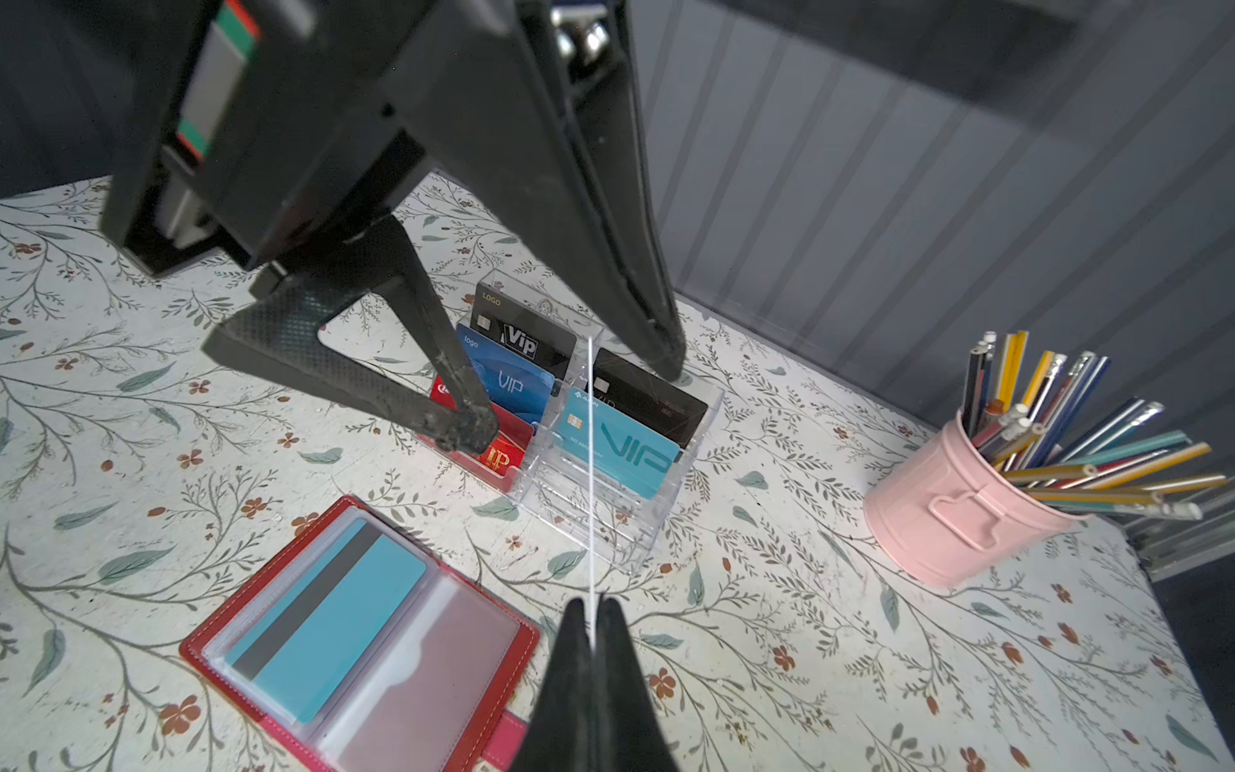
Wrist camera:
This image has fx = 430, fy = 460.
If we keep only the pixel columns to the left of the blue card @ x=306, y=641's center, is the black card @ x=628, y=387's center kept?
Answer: no
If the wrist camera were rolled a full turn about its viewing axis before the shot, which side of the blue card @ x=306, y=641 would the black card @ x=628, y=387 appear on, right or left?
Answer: right
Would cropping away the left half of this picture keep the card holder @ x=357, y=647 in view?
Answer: no
